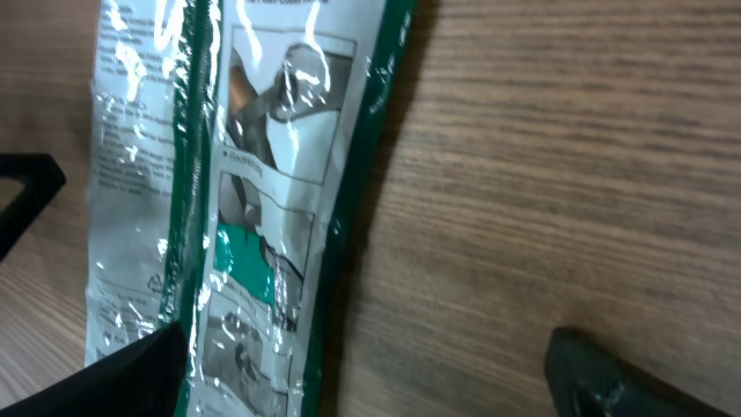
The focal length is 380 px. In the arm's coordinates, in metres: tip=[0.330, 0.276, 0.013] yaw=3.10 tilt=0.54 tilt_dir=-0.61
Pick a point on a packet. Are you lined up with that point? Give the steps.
Packet: pixel (243, 82)
Spot straight below the gripper: (402, 310)
Offset right in the picture ≈ -0.049 m
Offset up in the picture ≈ 0.070 m
Picture right, in the arm's axes = (cos(yaw), sin(yaw)) = (cos(3.10), sin(3.10)) = (-0.999, 0.042)
Picture up, in the arm's axes = (-sin(yaw), cos(yaw)) = (-0.042, -0.999)
Move = offset right * picture right + offset up * picture up = -0.049 * (-0.999, 0.042) + 0.070 * (-0.042, -0.999) = (0.046, -0.072) m
Target = tip + move = (0.330, 0.276) + (0.046, -0.072) = (0.376, 0.204) m
Distance to move = sqrt(0.046^2 + (-0.072)^2) = 0.085 m
Lined up (within 0.02 m)? 0.085 >= 0.02, so no
